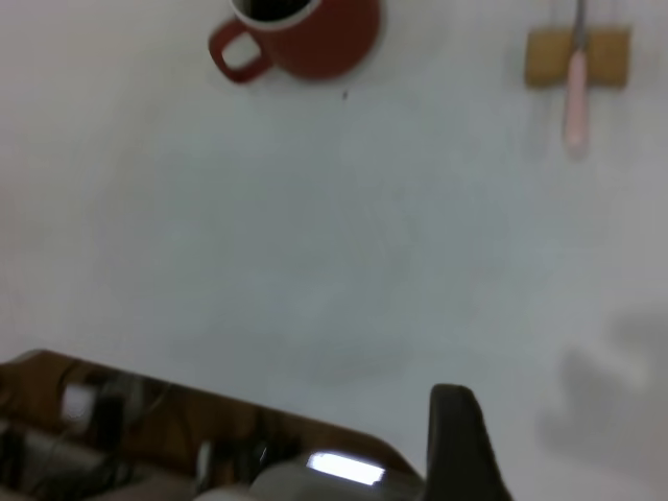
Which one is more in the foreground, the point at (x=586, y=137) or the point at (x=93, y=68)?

The point at (x=586, y=137) is closer.

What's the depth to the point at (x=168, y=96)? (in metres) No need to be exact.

Roughly 0.54 m.

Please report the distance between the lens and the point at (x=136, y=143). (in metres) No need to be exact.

I'd estimate 0.55 m.

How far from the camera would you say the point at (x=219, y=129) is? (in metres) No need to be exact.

I'd estimate 0.52 m.

